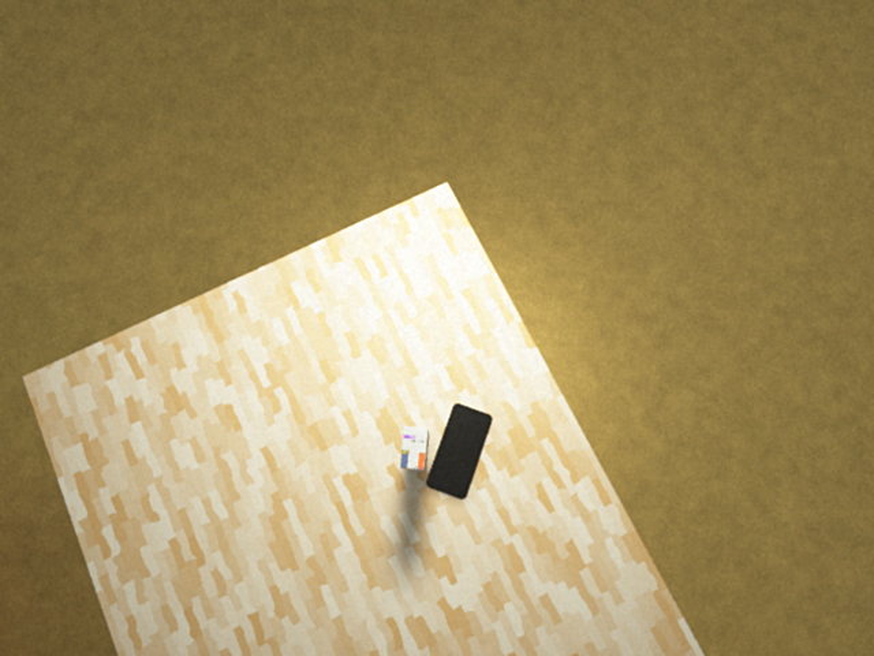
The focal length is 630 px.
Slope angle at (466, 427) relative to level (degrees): 0 degrees
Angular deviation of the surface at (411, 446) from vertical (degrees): 90 degrees
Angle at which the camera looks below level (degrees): 76 degrees
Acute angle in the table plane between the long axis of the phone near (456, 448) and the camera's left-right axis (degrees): 70 degrees
